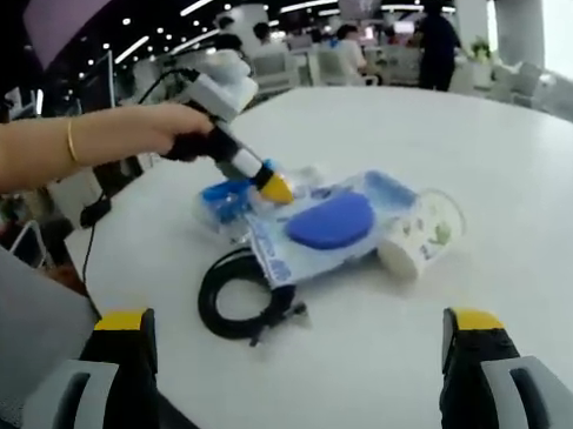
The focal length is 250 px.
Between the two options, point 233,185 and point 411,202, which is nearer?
point 411,202

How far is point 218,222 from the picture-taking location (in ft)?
1.150

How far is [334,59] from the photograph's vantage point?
208.6cm

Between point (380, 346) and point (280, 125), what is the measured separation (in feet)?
2.061

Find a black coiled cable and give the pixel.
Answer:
(239, 300)

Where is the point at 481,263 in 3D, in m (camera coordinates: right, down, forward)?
(0.216, 0.058, 0.211)

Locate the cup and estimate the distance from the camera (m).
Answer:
(419, 236), 0.201 m

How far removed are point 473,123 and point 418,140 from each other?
0.240 metres

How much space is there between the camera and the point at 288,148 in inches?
21.01

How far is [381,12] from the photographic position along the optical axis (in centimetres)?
224.0

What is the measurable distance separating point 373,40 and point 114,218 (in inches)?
132.94

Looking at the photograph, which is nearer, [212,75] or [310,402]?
[310,402]

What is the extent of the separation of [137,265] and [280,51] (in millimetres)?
2909

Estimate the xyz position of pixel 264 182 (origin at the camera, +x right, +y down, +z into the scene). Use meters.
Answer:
(-0.025, -0.035, 0.272)

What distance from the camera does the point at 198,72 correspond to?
231mm

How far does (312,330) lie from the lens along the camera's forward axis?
21.0 centimetres

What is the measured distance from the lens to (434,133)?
48.0 centimetres

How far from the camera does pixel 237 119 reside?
84.1 centimetres
